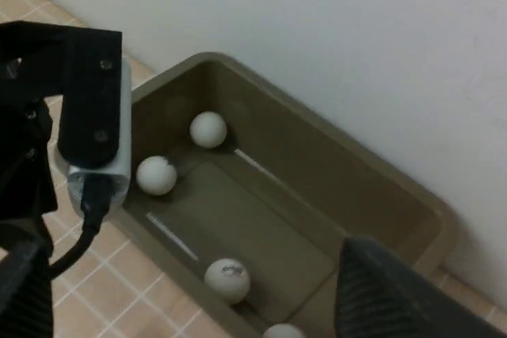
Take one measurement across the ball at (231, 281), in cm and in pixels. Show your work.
Actual size ≈ 3.9 cm
Opposite edges: (212, 263), (246, 294)
Size in the image = √((246 − 212)² + (294 − 263)²) = 46 px
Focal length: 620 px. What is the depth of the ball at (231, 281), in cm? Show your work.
Depth = focal length × actual size ÷ size in the image = 620 × 3.9 ÷ 46 = 52.6 cm
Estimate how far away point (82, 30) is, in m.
0.30
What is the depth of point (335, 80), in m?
0.58
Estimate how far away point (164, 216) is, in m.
0.62
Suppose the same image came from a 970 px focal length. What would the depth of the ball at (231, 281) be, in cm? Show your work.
Depth = focal length × actual size ÷ size in the image = 970 × 3.9 ÷ 46 = 82.2 cm
